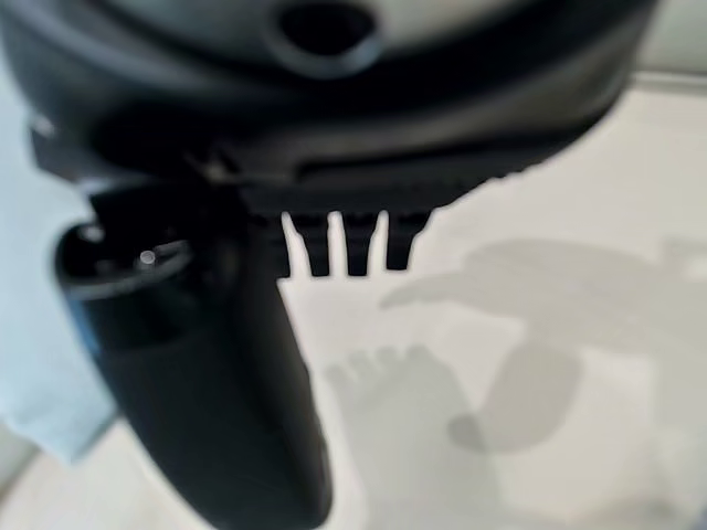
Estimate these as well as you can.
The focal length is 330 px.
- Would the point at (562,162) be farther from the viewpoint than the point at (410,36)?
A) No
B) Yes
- B
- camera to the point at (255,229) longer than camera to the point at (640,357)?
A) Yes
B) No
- B
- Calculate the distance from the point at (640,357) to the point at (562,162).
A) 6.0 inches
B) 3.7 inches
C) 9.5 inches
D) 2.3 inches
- A
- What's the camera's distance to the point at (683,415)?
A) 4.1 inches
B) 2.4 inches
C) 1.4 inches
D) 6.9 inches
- D
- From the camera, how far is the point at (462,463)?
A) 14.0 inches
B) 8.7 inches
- B
